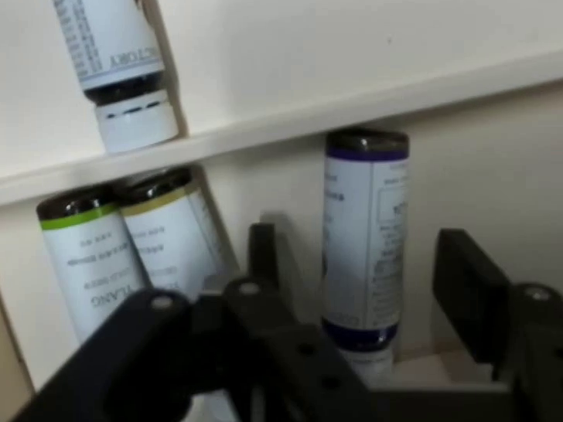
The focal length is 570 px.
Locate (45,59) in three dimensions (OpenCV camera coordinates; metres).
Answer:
(-0.072, -0.046, 0.169)

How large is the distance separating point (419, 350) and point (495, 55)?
0.099m

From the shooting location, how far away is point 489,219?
18.6 centimetres

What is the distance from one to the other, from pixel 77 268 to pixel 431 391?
106mm

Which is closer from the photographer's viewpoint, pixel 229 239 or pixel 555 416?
pixel 555 416

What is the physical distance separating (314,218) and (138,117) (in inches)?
2.55

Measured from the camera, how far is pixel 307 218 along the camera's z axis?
7.26 inches

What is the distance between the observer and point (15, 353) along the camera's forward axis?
189 mm

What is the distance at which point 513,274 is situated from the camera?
0.625 ft

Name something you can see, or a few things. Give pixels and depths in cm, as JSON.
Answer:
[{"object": "bottle", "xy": [365, 241], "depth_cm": 16.6}, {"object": "light wooden tray", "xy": [300, 119], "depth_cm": 15.4}]

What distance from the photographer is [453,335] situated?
195mm

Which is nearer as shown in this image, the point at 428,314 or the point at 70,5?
the point at 70,5

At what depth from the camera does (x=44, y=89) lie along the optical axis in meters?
0.171

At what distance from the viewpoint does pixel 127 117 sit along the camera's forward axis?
154 millimetres

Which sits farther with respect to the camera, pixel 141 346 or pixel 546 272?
pixel 546 272

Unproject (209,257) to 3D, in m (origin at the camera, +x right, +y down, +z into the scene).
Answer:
(-0.021, 0.014, 0.165)

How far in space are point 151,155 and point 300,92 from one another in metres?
0.051

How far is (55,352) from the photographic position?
0.192 m
